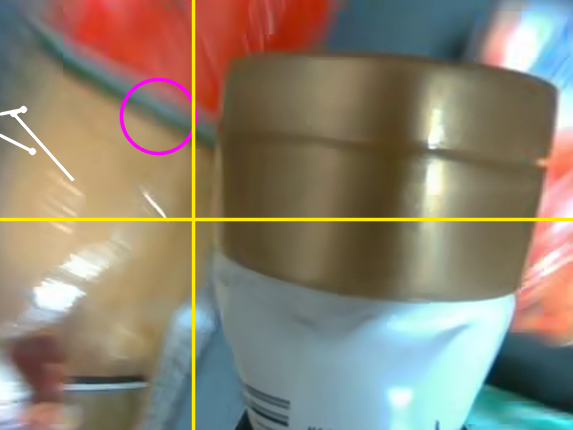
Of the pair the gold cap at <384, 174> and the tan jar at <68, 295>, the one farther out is the tan jar.
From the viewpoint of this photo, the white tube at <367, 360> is 6 centimetres away.
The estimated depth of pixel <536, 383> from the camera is 13 centimetres.
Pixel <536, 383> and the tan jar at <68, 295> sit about 14 centimetres from each other.
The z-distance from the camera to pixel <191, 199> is 13 centimetres.
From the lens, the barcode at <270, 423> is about 7 centimetres away.
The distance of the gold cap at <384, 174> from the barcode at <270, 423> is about 4 centimetres.
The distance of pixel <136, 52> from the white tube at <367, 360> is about 10 centimetres.
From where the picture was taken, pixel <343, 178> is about 6 centimetres away.
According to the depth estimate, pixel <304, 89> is 7 centimetres from the camera.
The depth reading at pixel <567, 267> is 12 centimetres.
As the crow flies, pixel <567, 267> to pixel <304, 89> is 10 centimetres.
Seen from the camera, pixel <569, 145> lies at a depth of 12 centimetres.
